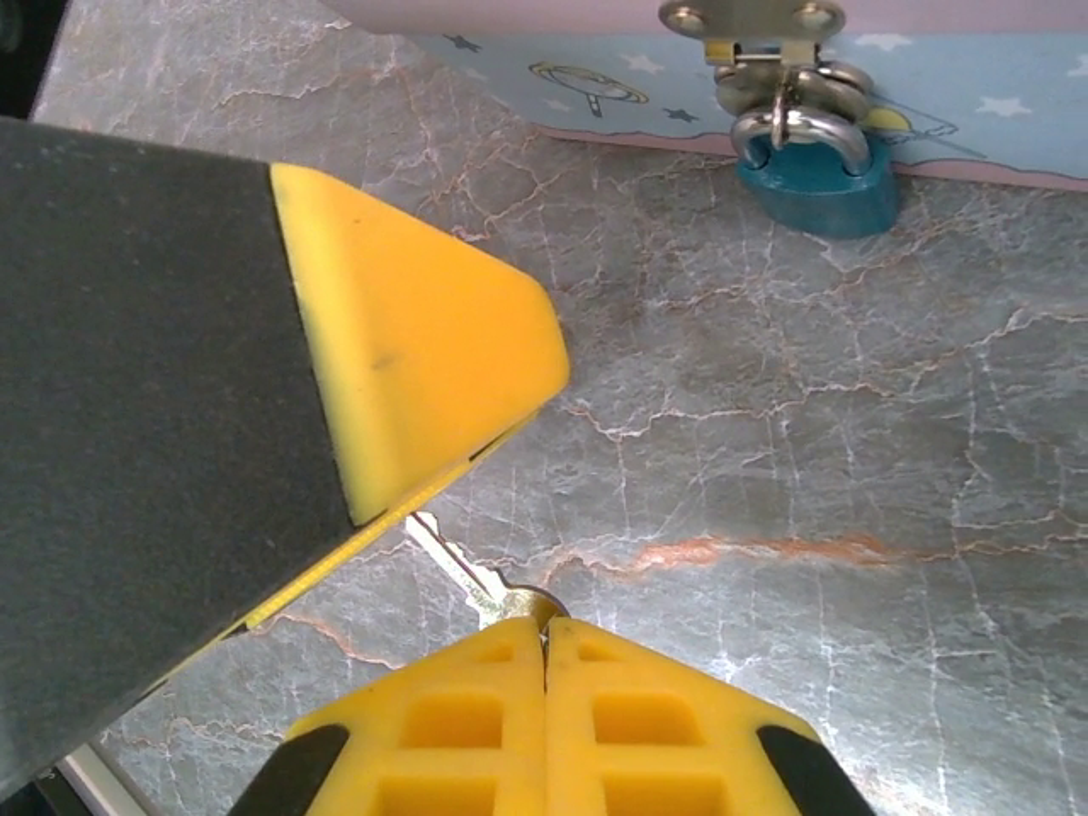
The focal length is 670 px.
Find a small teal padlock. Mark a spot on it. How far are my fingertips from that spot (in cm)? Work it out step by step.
Where the fingertips would meet: at (553, 652), depth ~ 9.3 cm
Small teal padlock: at (825, 182), depth ~ 11.0 cm
Ahead = object depth - fingertip depth = 11.0 - 9.3 = 1.7 cm
Right of the fingertips ~ 4.5 cm
Down from the fingertips ~ -7.2 cm
Straight-line distance = sqrt(ahead**2 + right**2 + down**2) = sqrt(1.7**2 + 4.5**2 + (-7.2)**2) = 8.7 cm
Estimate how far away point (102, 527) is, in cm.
5.4
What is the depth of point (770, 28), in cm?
8.0
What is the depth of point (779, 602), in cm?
13.7
